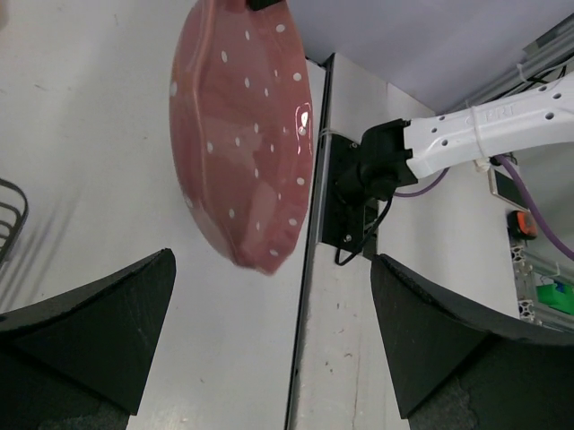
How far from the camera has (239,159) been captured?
227 mm

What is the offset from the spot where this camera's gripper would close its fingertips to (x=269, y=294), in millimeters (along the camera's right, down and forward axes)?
(-15, 82, 307)

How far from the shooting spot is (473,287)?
0.670m

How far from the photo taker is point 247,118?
0.764 ft

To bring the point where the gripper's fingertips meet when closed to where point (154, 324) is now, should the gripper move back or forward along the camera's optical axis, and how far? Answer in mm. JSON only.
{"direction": "back", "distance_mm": 20}

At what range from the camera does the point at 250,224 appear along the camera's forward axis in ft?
0.812

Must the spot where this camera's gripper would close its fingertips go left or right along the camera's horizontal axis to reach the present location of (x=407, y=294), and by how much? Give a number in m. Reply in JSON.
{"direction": "right", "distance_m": 0.043}

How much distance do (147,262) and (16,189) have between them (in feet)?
1.059

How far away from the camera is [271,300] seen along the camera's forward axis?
455 mm

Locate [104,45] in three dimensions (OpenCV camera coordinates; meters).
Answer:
(-0.236, -0.224, 0.452)

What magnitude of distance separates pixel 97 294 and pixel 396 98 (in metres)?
0.741

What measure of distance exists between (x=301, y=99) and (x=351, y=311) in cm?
32.4

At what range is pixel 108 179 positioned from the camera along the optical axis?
0.402 meters

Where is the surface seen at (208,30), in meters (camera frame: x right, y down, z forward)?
(-0.035, -0.086, 0.160)

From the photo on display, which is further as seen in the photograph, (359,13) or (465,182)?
(465,182)

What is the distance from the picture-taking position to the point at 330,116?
60.8cm

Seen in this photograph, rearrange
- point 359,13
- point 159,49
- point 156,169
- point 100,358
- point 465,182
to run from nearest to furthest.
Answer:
point 100,358
point 156,169
point 159,49
point 359,13
point 465,182

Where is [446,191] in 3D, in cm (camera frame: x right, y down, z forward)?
(33.2, -5.4, 72.3)

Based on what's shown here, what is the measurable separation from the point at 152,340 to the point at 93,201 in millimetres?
314

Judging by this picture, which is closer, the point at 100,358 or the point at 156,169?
the point at 100,358

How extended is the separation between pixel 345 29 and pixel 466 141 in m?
0.359

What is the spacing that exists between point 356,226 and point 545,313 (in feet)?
1.731

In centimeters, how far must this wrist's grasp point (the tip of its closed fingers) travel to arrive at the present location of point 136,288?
5.6

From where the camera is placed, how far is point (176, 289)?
1.312 ft

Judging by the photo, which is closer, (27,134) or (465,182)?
(27,134)

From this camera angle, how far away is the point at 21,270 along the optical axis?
33.5 cm

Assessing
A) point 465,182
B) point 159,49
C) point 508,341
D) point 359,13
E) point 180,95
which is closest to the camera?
point 508,341
